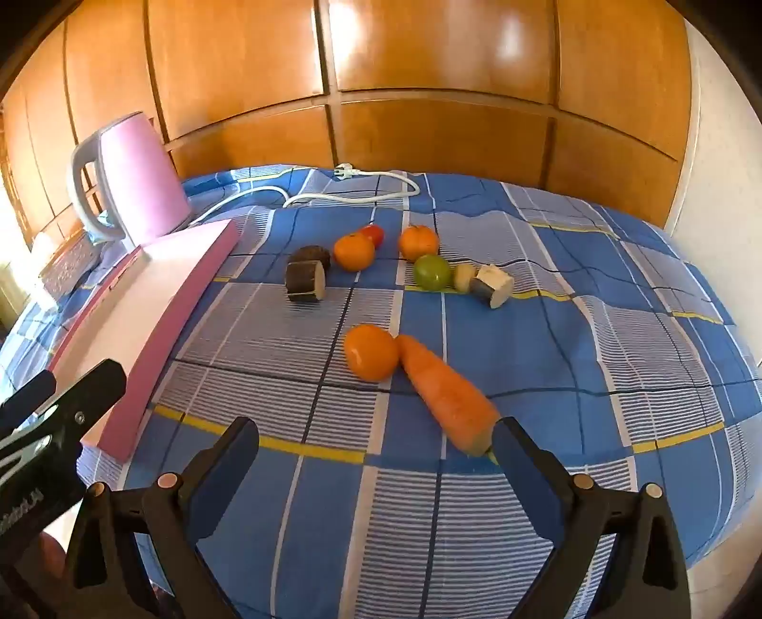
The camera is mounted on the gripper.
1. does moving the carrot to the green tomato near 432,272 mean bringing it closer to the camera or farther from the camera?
Farther.
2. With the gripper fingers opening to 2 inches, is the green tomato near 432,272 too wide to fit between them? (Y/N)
N.
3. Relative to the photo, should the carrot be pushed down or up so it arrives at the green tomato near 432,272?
Up.
